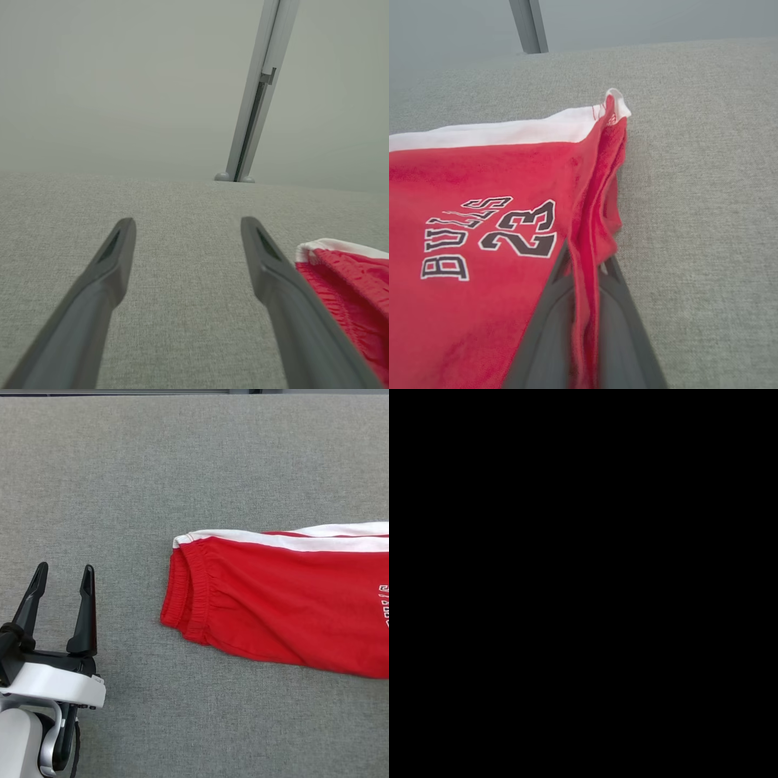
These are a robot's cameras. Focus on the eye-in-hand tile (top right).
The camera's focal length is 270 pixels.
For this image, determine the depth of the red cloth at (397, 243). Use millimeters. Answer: 132 mm
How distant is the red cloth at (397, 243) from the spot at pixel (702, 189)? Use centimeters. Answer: 16.7 cm
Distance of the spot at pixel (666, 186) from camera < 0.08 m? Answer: No
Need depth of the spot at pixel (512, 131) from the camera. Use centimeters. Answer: 17.6 cm
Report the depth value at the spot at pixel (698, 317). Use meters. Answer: 0.113 m
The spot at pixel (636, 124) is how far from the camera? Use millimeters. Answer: 196 mm
